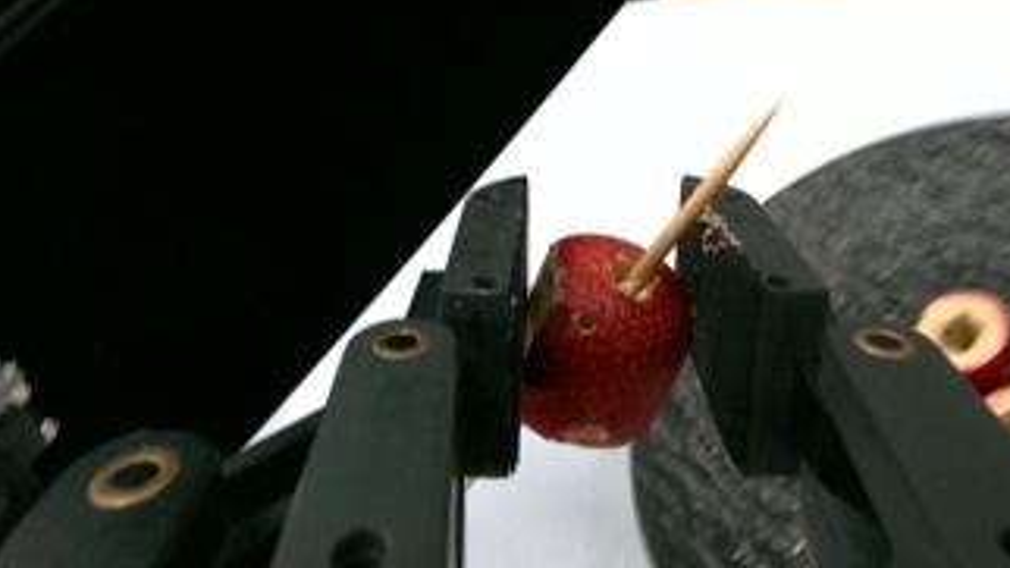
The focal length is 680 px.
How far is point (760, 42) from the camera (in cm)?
42.9
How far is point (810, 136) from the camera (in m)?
0.340
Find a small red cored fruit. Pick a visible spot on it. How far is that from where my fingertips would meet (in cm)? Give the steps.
Where the fingertips would meet: pixel (610, 230), depth ≈ 11.2 cm
Small red cored fruit: pixel (606, 359), depth ≈ 8.7 cm
Ahead = object depth - fingertip depth = 8.7 - 11.2 = -2.5 cm
Right of the fingertips ≈ -0.2 cm
Down from the fingertips ≈ 1.5 cm
Straight-line distance = √(ahead² + right² + down²) = √((-2.5)² + (-0.2)² + 1.5²) = 2.9 cm
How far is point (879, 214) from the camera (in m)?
0.259
